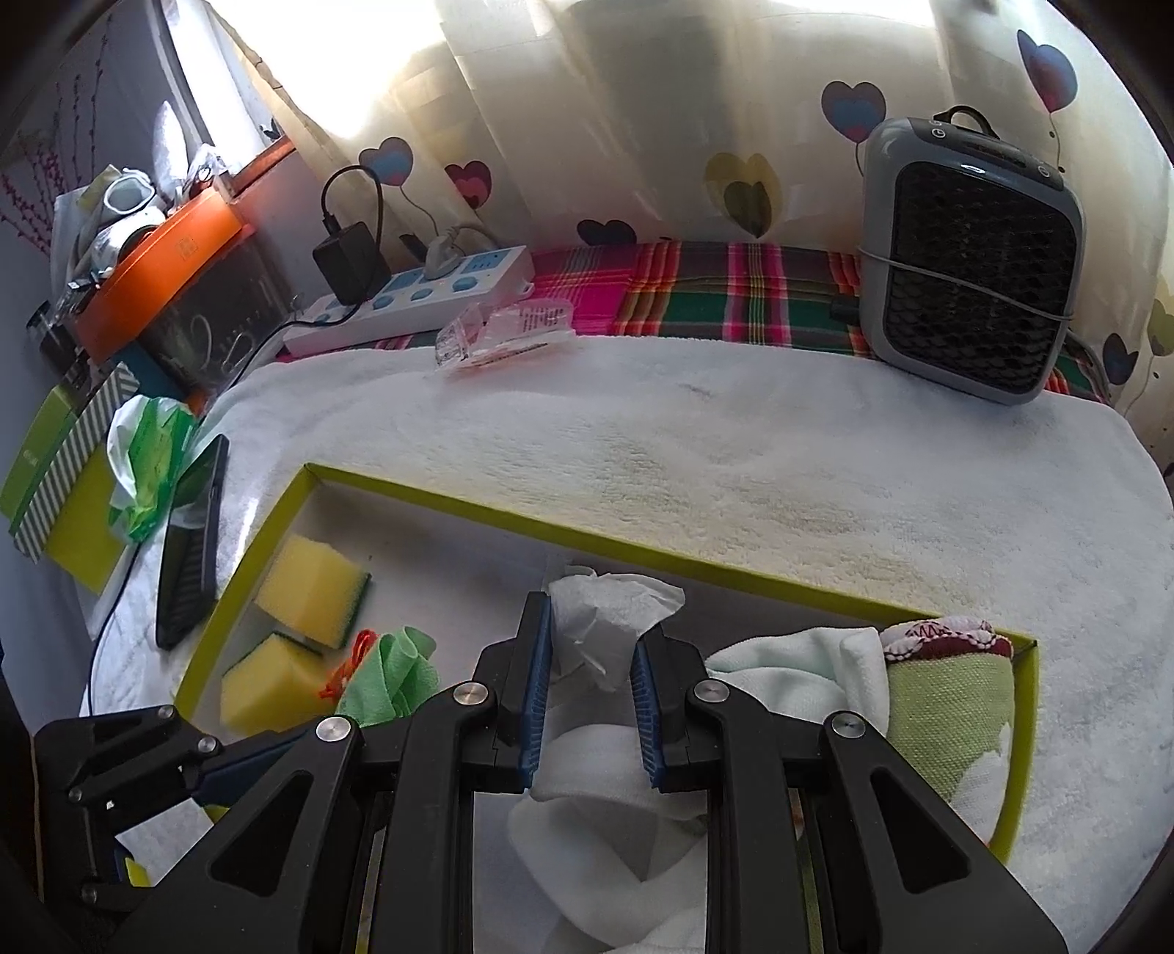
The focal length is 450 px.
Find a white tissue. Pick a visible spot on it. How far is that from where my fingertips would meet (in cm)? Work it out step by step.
Where the fingertips would meet: at (587, 617), depth: about 12.9 cm
White tissue: at (601, 614), depth: about 10.2 cm
Forward = object depth - fingertip depth = 10.2 - 12.9 = -2.7 cm
Right of the fingertips: about 0.3 cm
Down from the fingertips: about -0.8 cm
Straight-line distance = sqrt(forward^2 + right^2 + down^2) = sqrt((-2.7)^2 + 0.3^2 + (-0.8)^2) = 2.8 cm
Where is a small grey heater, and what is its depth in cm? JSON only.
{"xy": [939, 276], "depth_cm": 13.3}
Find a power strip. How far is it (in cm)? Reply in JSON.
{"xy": [409, 306], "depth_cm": 29.8}
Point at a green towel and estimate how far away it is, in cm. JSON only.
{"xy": [393, 677], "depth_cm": 9.6}
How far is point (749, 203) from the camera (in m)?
0.26
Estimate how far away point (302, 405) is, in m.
0.28
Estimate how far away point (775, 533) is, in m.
0.15
